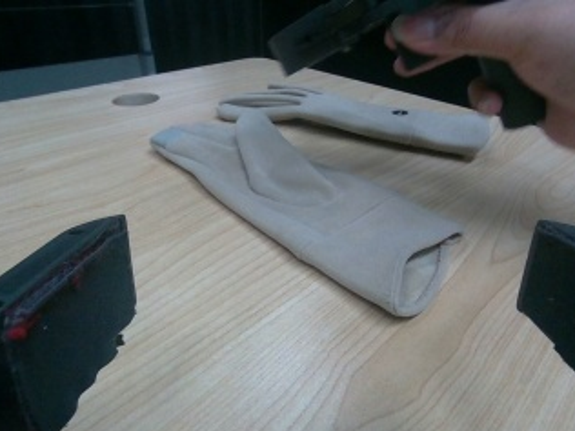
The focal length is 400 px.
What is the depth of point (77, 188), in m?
0.267
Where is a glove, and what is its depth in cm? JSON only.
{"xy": [453, 133], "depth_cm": 33.1}
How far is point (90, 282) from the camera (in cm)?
7.4
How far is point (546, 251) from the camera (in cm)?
8.3
